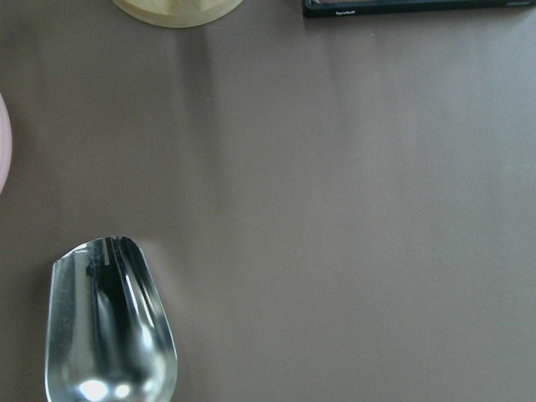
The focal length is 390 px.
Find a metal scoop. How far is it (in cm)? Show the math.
Position in the image: (109, 336)
Edge pixels: (48, 319), (167, 319)
Size in pixels = 167 - 48 = 119 px
Real size ≈ 8.8 cm
Distance from the camera = focal length * real size / size in pixels = 390 * 8.8 / 119 = 28.8 cm
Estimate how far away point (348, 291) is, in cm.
32.6
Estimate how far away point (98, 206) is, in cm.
31.7
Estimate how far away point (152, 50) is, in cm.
31.6
